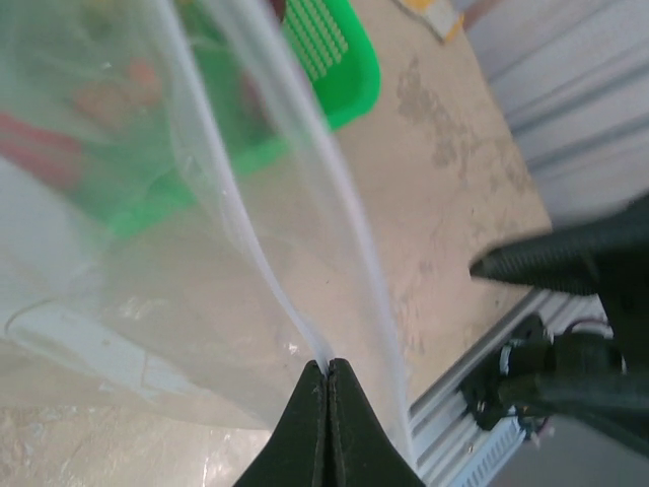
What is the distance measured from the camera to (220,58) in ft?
1.181

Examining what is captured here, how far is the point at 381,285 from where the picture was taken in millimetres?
445

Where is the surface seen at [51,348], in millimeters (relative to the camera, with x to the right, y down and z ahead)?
(-192, 77, 279)

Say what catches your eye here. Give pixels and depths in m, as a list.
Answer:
- zipper [259,256]: 0.358 m

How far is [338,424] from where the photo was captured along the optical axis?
0.066 meters

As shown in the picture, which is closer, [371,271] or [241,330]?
[241,330]

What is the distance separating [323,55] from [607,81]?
47.5 cm

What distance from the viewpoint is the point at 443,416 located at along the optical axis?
0.466 metres

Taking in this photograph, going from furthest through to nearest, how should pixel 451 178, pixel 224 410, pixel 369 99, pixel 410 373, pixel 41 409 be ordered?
1. pixel 451 178
2. pixel 410 373
3. pixel 369 99
4. pixel 224 410
5. pixel 41 409

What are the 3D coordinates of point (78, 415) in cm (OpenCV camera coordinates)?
(-17.9, 12.9, 28.8)

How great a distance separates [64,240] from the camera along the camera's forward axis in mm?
294

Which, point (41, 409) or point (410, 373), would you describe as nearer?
point (41, 409)

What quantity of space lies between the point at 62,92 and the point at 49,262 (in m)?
0.134

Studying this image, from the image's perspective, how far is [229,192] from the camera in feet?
1.148

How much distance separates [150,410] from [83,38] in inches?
11.94

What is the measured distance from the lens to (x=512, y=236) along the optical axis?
61.1 centimetres

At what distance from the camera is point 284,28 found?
16.70 inches

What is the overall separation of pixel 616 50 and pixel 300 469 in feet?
2.461
